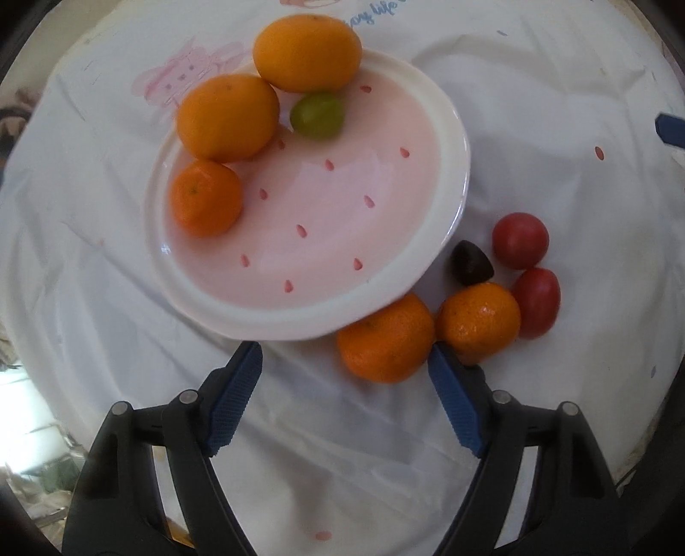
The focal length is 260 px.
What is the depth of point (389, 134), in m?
0.140
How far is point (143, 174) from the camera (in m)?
0.150
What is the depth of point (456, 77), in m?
0.130
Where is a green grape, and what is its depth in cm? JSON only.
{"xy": [317, 114], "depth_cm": 13.0}
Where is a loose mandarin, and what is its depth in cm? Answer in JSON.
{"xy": [385, 338], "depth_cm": 10.5}
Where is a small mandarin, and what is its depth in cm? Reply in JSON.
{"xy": [206, 199], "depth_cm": 11.7}
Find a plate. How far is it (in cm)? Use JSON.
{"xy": [450, 128], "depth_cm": 11.5}
